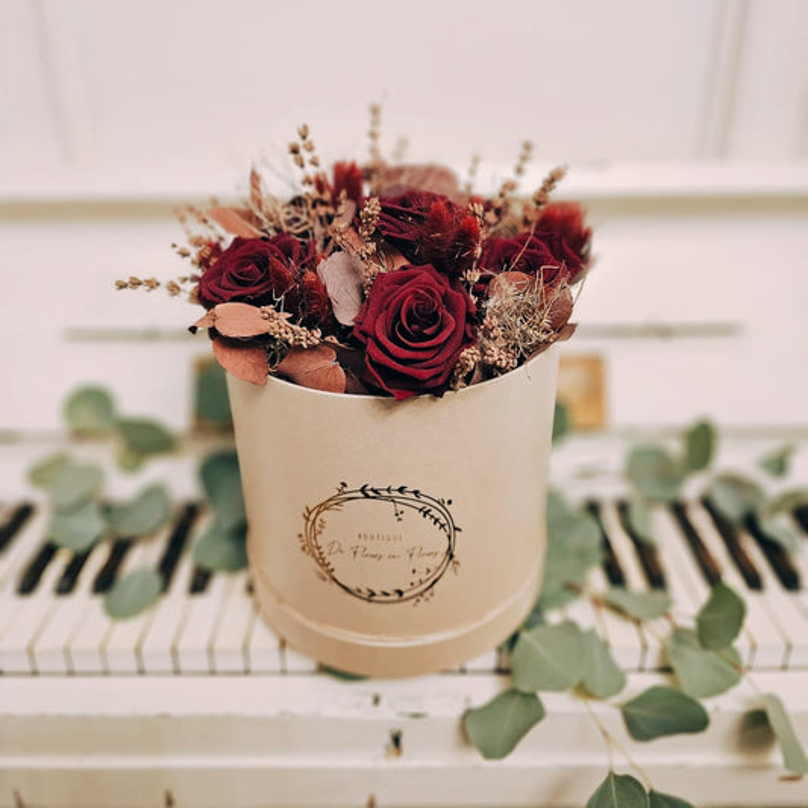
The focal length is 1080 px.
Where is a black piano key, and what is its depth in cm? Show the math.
Location: (734, 546)
Opposite edges: (705, 497), (760, 590)
Size in pixels = √((760 - 705)² + (590 - 497)²) = 108 px
Physical size ≈ 7.9 cm
Depth = focal length · physical size / size in pixels = 1080 · 7.9 / 108 = 79.0 cm
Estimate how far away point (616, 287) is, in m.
0.839
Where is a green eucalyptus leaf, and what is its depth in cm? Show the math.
Location: (663, 714)
Opposite edges: (623, 716), (705, 713)
Size in pixels = √((705 - 623)² + (716 - 713)²) = 82 px
Physical size ≈ 5.2 cm
Depth = focal length · physical size / size in pixels = 1080 · 5.2 / 82 = 68.5 cm
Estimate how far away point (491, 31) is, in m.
0.802
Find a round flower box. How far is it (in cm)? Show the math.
Location: (397, 517)
Opposite edges: (249, 548), (546, 484)
Size in pixels = √((546 - 249)² + (548 - 484)²) = 304 px
Physical size ≈ 17.7 cm
Depth = focal length · physical size / size in pixels = 1080 · 17.7 / 304 = 62.9 cm
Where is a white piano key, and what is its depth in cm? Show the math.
Location: (754, 599)
Opposite edges: (693, 504), (781, 666)
Size in pixels = √((781 - 693)² + (666 - 504)²) = 184 px
Physical size ≈ 12.6 cm
Depth = focal length · physical size / size in pixels = 1080 · 12.6 / 184 = 74.0 cm
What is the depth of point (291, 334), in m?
0.582
